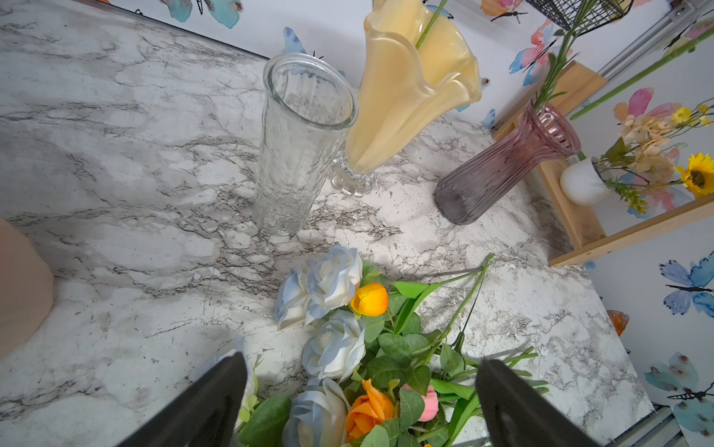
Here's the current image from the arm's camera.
What lateral and vertical jog brings the TCP onto the line toward the yellow vase at (425,81)?
A: left 6 centimetres / down 10 centimetres
B: left 6 centimetres / up 10 centimetres
C: right 6 centimetres / down 10 centimetres
D: right 6 centimetres / up 10 centimetres
D

Tell me how far into the scene the purple vase at (544,137) sits, measured from the camera.
A: 153 centimetres
B: 70 centimetres
C: 32 centimetres
D: 334 centimetres
C

What's the distance from the claw tips to the orange rose at (370,301)?
A: 16 centimetres
B: 8 centimetres
C: 11 centimetres
A

Shift needed to aim at the purple vase at (544,137), excluding any forward motion?
A: left 24 centimetres / up 4 centimetres
B: right 24 centimetres / up 4 centimetres
C: right 24 centimetres / down 4 centimetres
D: left 24 centimetres / down 4 centimetres
B

